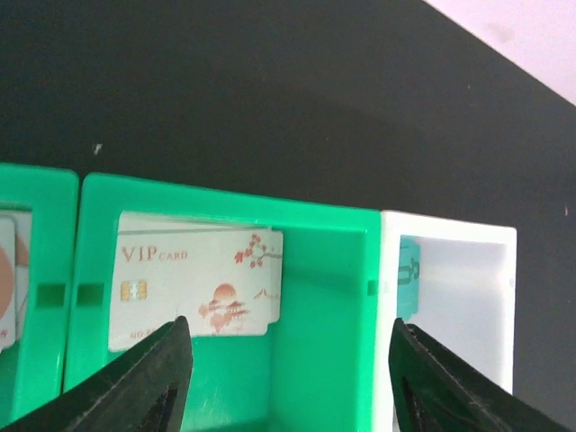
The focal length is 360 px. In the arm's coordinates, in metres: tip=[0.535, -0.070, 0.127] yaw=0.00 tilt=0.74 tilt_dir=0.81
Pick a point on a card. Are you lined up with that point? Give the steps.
Card: at (6, 222)
Spot straight below the gripper: (188, 293)
Error right in the picture ≈ -0.076 m
Error up in the picture ≈ 0.034 m
Picture right, in the arm's axes = (cos(yaw), sin(yaw)) = (cos(0.00), sin(0.00)) = (1.000, 0.000)
Picture up, in the arm's axes = (-sin(yaw), cos(yaw)) = (0.000, 1.000)
Move = error right × picture right + error up × picture up = -0.076 × (1.000, 0.000) + 0.034 × (0.000, 1.000) = (-0.076, 0.034) m
New position = tip + move = (0.535, -0.070) + (-0.076, 0.034) = (0.459, -0.036) m
Distance to move = √((-0.076)² + 0.034²) = 0.083 m
Lined up (within 0.02 m)? 0.083 ≥ 0.02, so no
